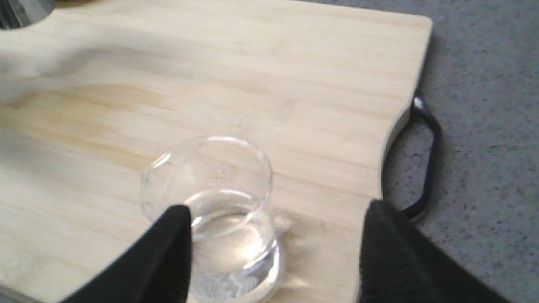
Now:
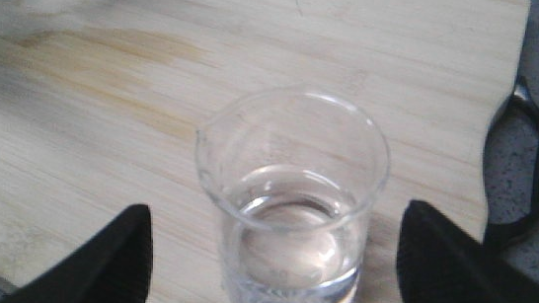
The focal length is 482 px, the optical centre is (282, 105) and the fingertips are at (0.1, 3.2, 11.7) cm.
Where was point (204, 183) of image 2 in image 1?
[148, 212]
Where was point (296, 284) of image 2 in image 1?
[230, 270]
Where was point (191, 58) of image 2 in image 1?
[152, 104]
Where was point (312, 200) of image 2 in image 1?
[239, 209]
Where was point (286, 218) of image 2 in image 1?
[222, 225]
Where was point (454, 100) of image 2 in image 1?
[363, 116]
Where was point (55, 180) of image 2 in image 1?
[51, 215]
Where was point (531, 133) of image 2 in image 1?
[429, 136]
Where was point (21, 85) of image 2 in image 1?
[15, 142]
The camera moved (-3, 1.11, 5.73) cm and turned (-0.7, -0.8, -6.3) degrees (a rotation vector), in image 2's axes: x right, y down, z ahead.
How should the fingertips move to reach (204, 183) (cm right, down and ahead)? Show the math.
Match in image 1: (148, 212)
Lens distortion: small
With the camera's turn undone = (148, 212) rotated by (0.7, 0.8, 6.3) degrees = (145, 191)
Disparity in x = 145 − 204 = -59 px
Pixels from centre = 145 − 282 = -137 px
Depth = (focal length × move right − pixels from centre × move ahead) ÷ disparity = (482 × (-3) − (-137) × 5.73) ÷ (-59) = (-1446 − (-785.01)) ÷ (-59) = -660.99 ÷ (-59) = 11.2 cm
Right of the camera = (x − centre x) × depth ÷ focal length = (204 − 282) × 11.2 ÷ 482 = -1.8 cm
Down from the camera = (y − centre y) × depth ÷ focal length = (183 − 105) × 11.2 ÷ 482 = 1.8 cm
From the fingertips = (right, down, depth) − fingertips = (-1.8, 1.8, 11.2) − (0.1, 3.2, 11.7) = (-1.9, -1.4, -0.5) cm
Between the fingers? maybe
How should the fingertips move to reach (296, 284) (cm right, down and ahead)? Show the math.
Match in image 1: (230, 270)
Lens distortion: small
With the camera's turn undone = (230, 270) rotated by (0.7, 0.8, 6.3) degrees = (220, 257)
Disparity in x = 220 − 296 = -76 px
Pixels from centre = 220 − 282 = -62 px
Depth = (focal length × move right − pixels from centre × move ahead) ÷ disparity = (482 × (-3) − (-62) × 5.73) ÷ (-76) = (-1446 − (-355.26)) ÷ (-76) = -1090.74 ÷ (-76) = 14.4 cm
Right of the camera = (x − centre x) × depth ÷ focal length = (296 − 282) × 14.4 ÷ 482 = 0.4 cm
Down from the camera = (y − centre y) × depth ÷ focal length = (284 − 105) × 14.4 ÷ 482 = 5.3 cm
From the fingertips = (right, down, depth) − fingertips = (0.4, 5.3, 14.4) − (0.1, 3.2, 11.7) = (0.3, 2.1, 2.7) cm
Between the fingers? no
